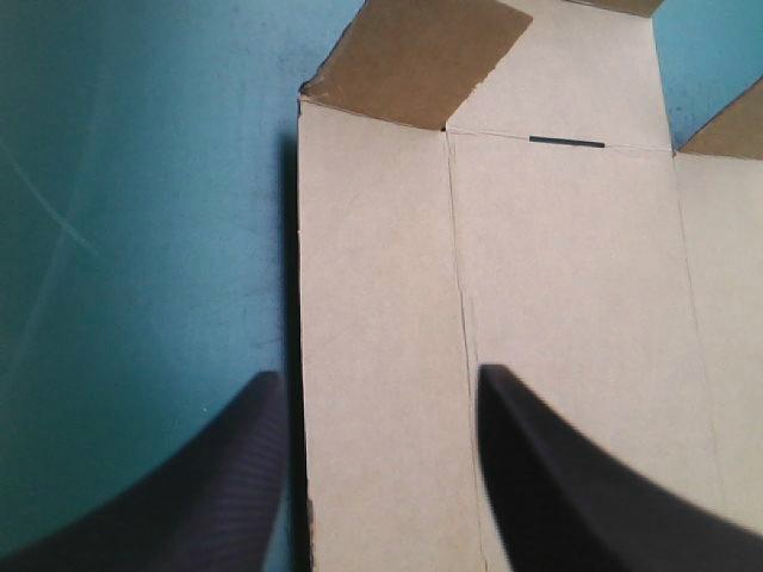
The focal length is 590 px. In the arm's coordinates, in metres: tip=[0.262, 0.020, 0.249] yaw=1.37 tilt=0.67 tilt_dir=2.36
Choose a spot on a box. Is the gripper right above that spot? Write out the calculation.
Box: at (537, 263)
Spot straight below the gripper: (229, 389)
Offset right in the picture ≈ 0.189 m
Offset up in the picture ≈ 0.068 m
Picture right, in the arm's axes = (cos(yaw), sin(yaw)) = (cos(1.37), sin(1.37)) = (0.199, 0.980)
Picture up, in the arm's axes = (-sin(yaw), cos(yaw)) = (-0.980, 0.199)
Move = offset right · picture right + offset up · picture up = 0.189 · (0.199, 0.980) + 0.068 · (-0.980, 0.199) = (-0.029, 0.199) m
New position = tip + move = (0.262, 0.020) + (-0.029, 0.199) = (0.233, 0.219) m
Length of the move = √((-0.029)² + 0.199²) = 0.201 m
Lined up (within 0.02 m)? 0.201 ≥ 0.02, so no
